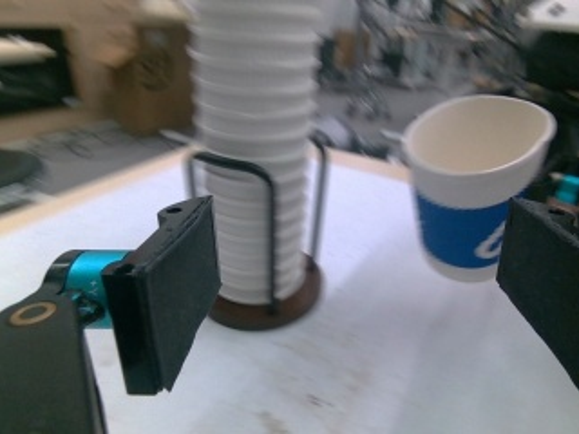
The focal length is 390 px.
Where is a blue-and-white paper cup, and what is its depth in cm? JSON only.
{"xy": [476, 140], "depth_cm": 22.6}
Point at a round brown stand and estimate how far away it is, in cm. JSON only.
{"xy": [243, 317], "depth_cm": 28.8}
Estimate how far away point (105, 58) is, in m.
2.211
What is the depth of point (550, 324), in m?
0.084
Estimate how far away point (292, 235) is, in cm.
28.6
